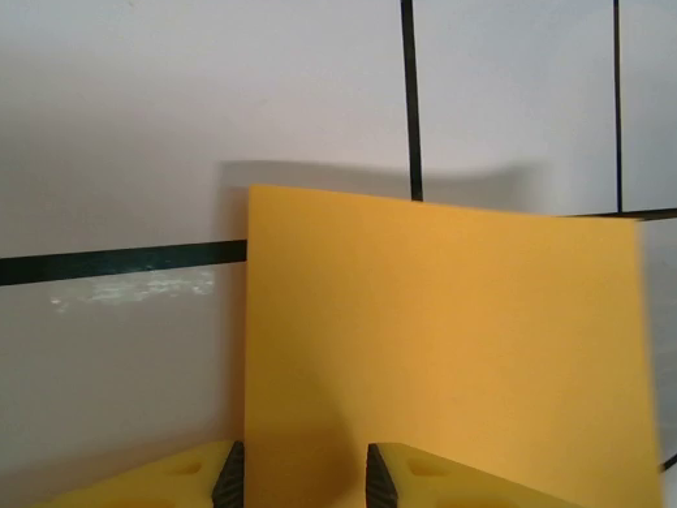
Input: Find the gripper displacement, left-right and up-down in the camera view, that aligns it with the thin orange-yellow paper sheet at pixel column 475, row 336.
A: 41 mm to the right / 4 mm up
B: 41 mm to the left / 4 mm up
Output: A
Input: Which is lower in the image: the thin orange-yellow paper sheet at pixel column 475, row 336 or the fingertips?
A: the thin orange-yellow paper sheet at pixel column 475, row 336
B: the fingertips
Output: B
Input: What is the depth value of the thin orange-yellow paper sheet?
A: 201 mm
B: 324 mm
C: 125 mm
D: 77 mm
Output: C
